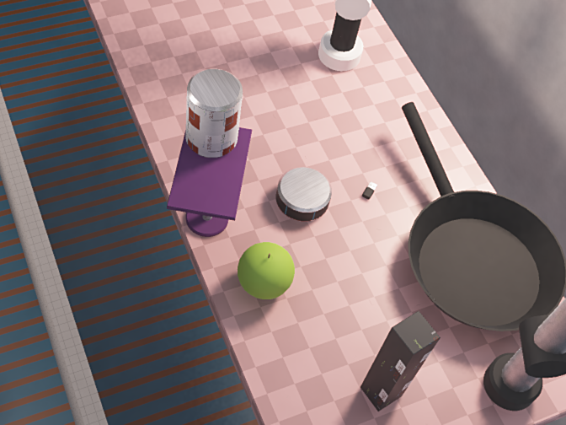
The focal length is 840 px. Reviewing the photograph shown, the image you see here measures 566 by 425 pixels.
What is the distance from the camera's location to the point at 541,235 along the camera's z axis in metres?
1.310

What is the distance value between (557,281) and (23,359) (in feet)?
4.393

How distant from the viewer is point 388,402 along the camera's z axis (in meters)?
1.151

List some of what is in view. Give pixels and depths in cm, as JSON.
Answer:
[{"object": "pan", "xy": [483, 251], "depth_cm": 131.6}, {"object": "can", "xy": [303, 194], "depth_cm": 129.7}, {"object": "box", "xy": [399, 360], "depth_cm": 103.2}]

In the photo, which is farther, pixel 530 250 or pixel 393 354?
pixel 530 250

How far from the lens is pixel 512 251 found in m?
1.322

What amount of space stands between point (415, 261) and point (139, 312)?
1073 millimetres

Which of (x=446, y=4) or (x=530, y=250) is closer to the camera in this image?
(x=530, y=250)

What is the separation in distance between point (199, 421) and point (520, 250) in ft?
3.310

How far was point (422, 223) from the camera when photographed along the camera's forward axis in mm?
1299

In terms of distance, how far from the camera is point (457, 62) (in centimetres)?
195.5

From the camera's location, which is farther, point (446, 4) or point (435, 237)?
point (446, 4)

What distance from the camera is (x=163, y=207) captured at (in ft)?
7.683

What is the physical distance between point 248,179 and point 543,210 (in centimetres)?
76.6

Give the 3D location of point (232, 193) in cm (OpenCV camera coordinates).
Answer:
(-7.0, -2.6, 115.7)

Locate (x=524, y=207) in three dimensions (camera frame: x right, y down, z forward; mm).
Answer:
(374, -7, 1320)

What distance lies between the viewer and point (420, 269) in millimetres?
1286

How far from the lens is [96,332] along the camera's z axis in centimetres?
211.9
